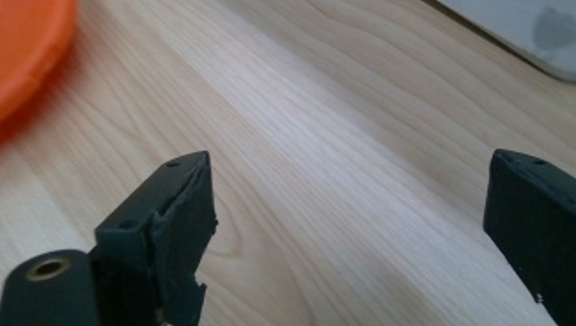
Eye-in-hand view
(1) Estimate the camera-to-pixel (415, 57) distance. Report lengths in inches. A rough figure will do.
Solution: 7
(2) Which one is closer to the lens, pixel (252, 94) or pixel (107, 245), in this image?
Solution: pixel (107, 245)
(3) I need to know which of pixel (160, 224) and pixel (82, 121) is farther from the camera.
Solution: pixel (82, 121)
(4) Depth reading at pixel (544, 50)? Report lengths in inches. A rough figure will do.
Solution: 6
